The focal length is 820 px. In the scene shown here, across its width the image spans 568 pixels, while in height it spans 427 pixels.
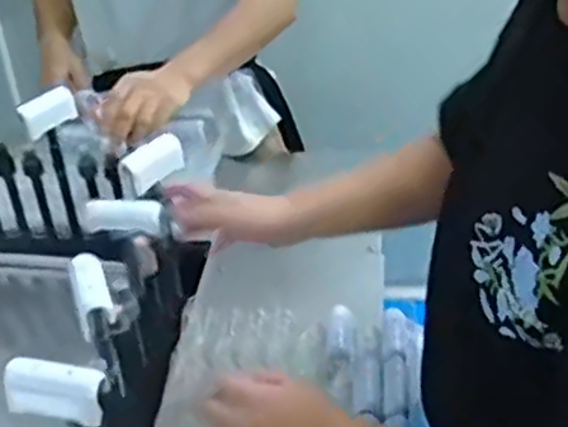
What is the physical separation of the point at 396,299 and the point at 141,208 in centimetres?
37.1

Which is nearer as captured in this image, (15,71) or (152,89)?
(152,89)

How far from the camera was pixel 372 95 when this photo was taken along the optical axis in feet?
5.57

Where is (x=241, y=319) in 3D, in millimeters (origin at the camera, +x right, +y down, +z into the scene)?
(-52, 130, 1000)

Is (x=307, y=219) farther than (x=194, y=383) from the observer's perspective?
No

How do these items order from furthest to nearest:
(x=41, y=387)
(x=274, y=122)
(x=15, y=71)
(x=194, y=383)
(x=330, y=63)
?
(x=15, y=71) → (x=330, y=63) → (x=274, y=122) → (x=194, y=383) → (x=41, y=387)

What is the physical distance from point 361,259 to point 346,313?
0.16 m

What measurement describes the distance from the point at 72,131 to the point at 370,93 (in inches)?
30.59

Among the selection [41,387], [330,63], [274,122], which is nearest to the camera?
[41,387]

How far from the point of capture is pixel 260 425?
665 millimetres

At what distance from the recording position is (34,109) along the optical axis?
3.419 feet

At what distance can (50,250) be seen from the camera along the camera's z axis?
119.9cm

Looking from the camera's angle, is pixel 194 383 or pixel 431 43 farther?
pixel 431 43

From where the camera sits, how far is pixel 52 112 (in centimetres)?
105.3

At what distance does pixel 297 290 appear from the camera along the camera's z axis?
110.1 centimetres

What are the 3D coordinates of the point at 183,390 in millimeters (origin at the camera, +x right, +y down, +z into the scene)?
(-117, 206, 951)

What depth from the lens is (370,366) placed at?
3.055ft

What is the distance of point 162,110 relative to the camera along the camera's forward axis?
1.02 m

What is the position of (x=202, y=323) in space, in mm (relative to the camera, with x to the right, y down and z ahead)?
(-102, 137, 1016)

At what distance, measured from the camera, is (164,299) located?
98.5 centimetres

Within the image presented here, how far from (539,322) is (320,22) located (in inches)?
47.36

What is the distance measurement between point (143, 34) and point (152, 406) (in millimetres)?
717

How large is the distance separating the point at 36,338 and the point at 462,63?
0.88 metres
